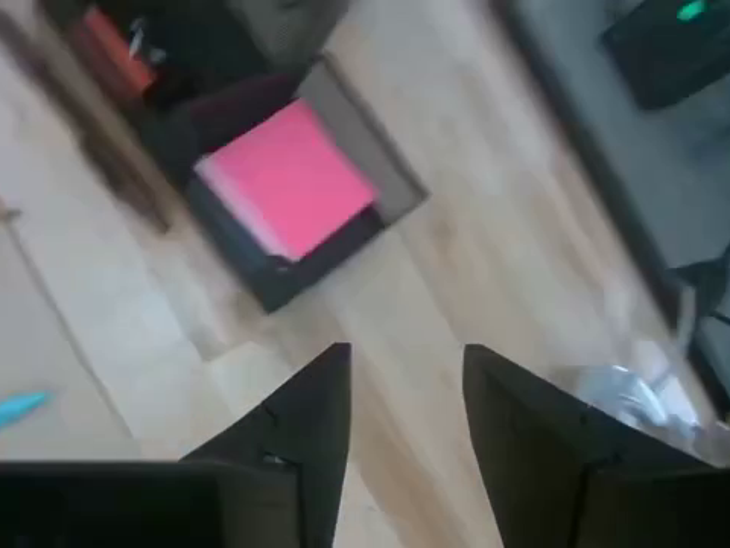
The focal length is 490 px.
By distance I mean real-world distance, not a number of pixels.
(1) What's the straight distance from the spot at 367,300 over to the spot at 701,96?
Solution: About 324.0 cm
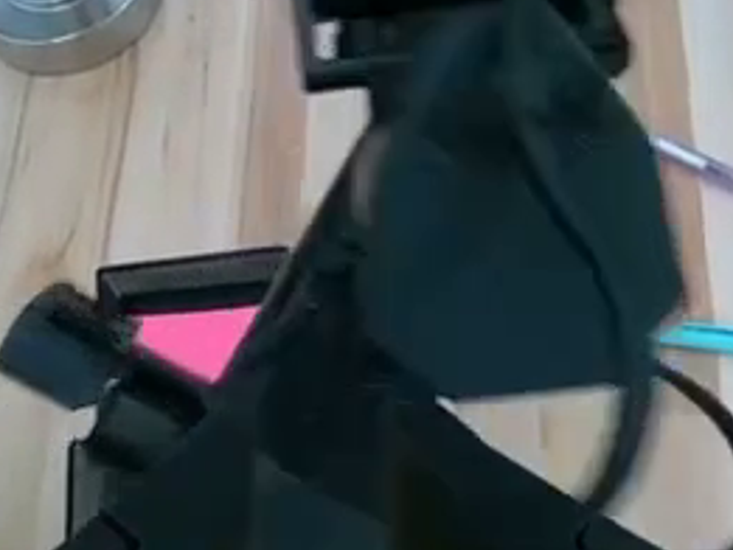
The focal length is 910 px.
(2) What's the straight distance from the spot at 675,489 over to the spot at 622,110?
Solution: About 33.9 cm
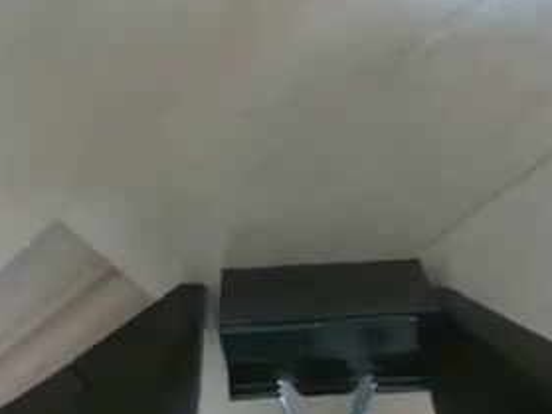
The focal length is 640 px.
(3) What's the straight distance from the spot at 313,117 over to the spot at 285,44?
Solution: About 1.1 cm
